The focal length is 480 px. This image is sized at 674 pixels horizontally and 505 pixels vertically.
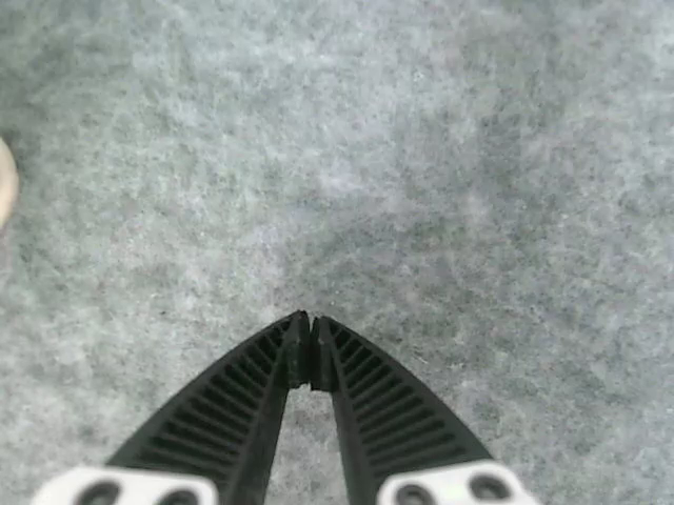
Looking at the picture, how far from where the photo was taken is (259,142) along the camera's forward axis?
0.428ft

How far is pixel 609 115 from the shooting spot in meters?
0.135

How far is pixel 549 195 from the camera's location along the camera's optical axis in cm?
13.6

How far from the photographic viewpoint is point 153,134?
0.129 m

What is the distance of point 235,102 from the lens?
0.129 m

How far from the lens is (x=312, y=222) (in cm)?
13.3

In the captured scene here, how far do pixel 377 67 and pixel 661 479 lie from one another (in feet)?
0.491

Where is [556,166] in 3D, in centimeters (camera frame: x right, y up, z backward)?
(6.3, 2.2, -13.5)

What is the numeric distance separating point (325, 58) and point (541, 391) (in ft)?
0.371

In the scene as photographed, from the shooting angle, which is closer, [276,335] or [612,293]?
[276,335]

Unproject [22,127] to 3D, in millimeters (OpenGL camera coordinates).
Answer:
(-82, 32, -128)

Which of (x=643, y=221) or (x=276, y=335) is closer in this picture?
(x=276, y=335)

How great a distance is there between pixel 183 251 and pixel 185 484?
0.072 meters

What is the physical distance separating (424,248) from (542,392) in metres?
0.055

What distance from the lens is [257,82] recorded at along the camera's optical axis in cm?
12.9

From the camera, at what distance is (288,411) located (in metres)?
0.137

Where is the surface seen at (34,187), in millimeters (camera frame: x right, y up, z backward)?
(-80, 16, -129)

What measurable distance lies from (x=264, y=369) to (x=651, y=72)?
0.436 ft

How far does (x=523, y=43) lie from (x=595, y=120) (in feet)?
0.097

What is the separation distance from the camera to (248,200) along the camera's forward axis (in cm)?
13.2
